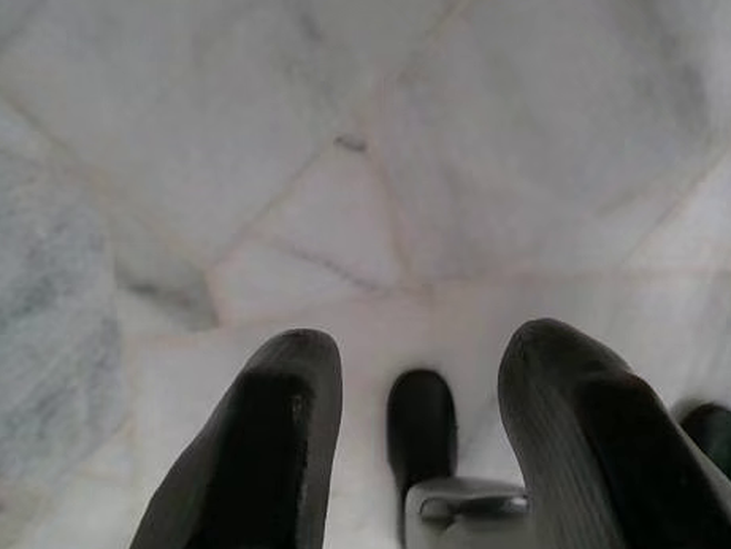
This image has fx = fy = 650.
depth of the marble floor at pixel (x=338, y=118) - 0.691 m.
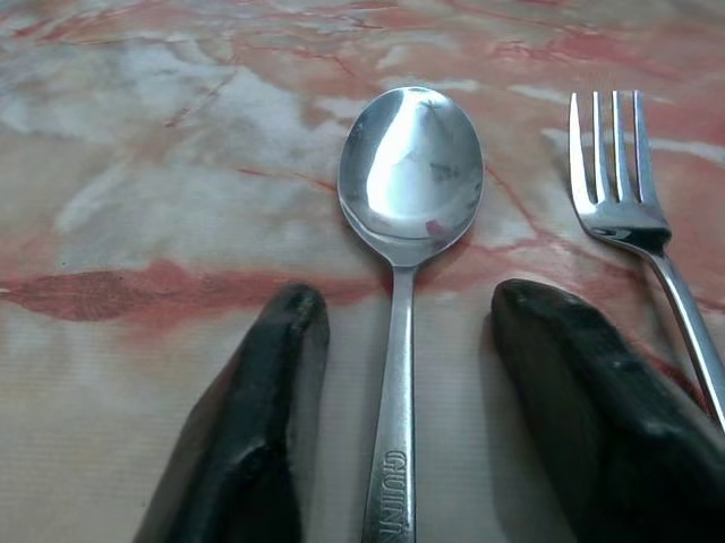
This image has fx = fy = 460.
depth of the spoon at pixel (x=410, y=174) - 0.119 m.
